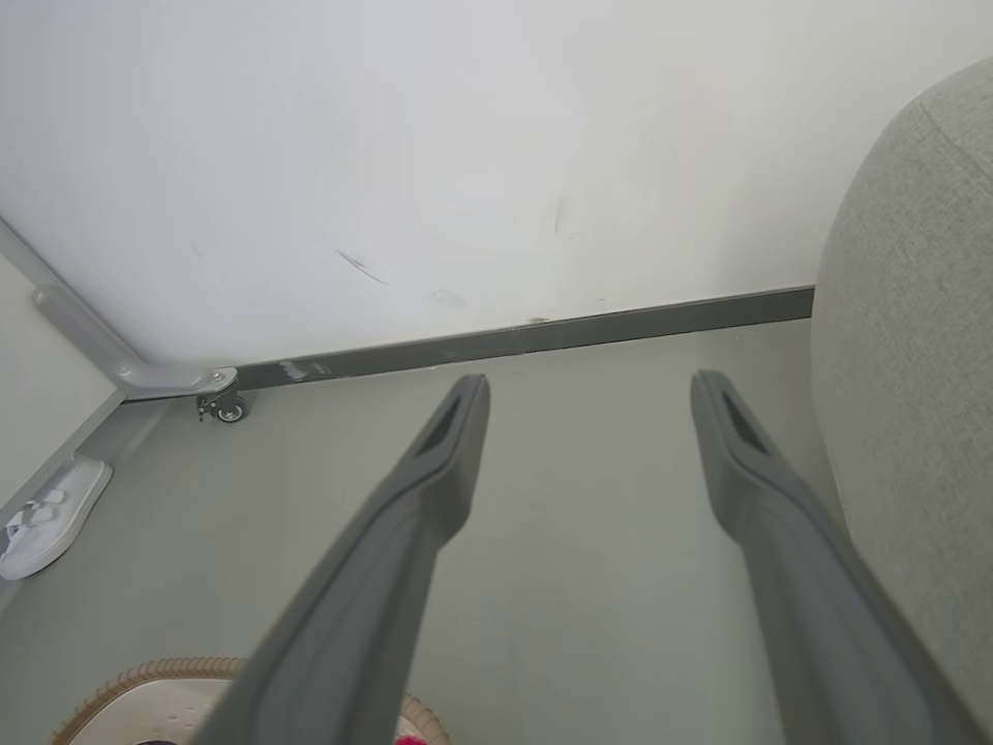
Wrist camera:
### What distance is the small caster from the camera at in m? Answer in JSON.
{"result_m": 0.731}

### How much is the distance from the white slipper to the small caster in m? Answer in JSON.
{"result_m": 0.246}

### the white slipper broader than 0.1 meters
Answer in JSON.
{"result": false}

### How far does the white slipper lie from the point of view of this shot in m? Answer in JSON.
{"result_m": 0.642}

